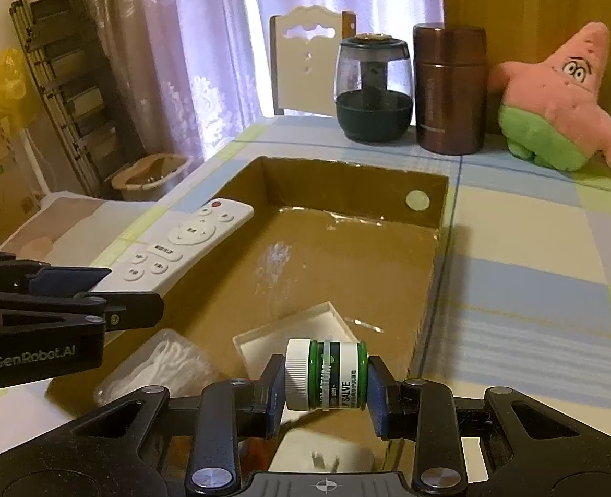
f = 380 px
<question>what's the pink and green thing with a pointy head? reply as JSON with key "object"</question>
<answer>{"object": "starfish plush toy"}</answer>
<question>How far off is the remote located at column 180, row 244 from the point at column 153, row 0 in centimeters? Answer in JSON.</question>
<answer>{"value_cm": 183.1}</answer>
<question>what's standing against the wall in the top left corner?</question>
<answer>A folded ladder.</answer>
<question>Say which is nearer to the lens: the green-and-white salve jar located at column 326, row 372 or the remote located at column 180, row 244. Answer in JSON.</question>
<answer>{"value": "green-and-white salve jar"}</answer>
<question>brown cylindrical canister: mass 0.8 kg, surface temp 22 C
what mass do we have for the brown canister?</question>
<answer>The brown canister's mass is listed as 0.8 kg.</answer>
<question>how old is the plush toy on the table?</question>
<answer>Can't tell from a photo.</answer>
